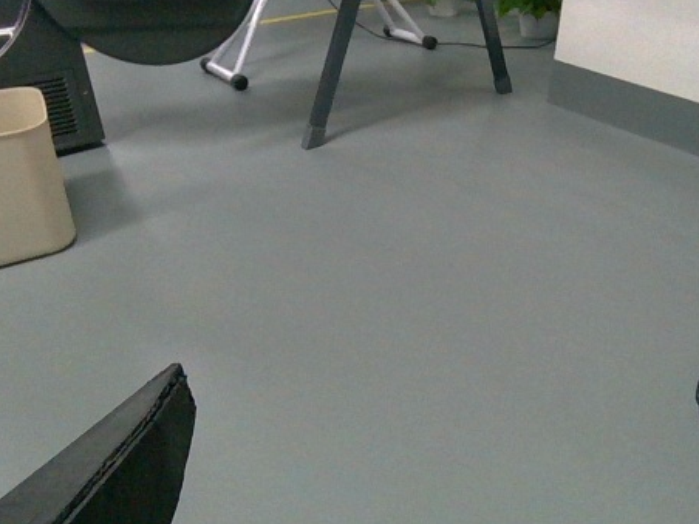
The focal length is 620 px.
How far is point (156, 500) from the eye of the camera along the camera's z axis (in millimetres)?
90

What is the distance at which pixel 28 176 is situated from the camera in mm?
1015

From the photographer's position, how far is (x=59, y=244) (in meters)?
1.093

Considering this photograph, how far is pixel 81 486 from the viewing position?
7.4cm

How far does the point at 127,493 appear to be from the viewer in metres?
0.081

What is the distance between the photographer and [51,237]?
3.540 feet
